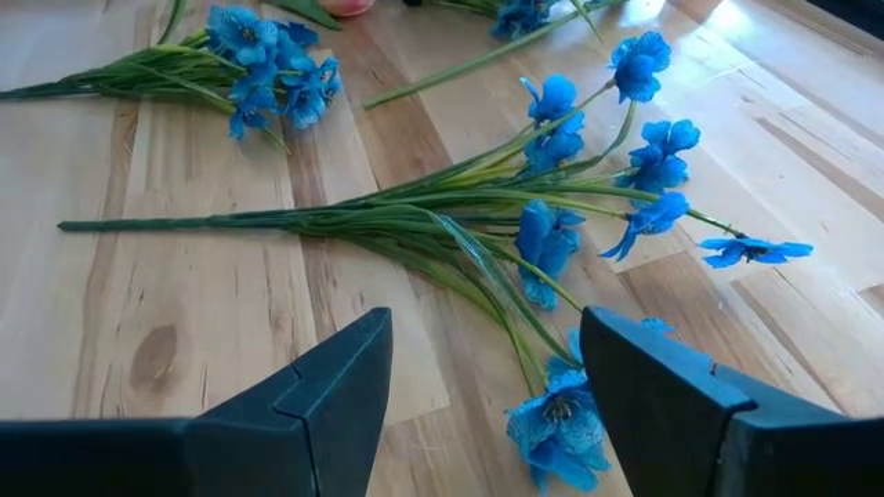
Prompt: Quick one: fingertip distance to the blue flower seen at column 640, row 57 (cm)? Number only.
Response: 16.0

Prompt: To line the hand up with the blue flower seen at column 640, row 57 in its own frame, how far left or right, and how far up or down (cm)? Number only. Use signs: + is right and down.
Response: (7.5, -6.7)

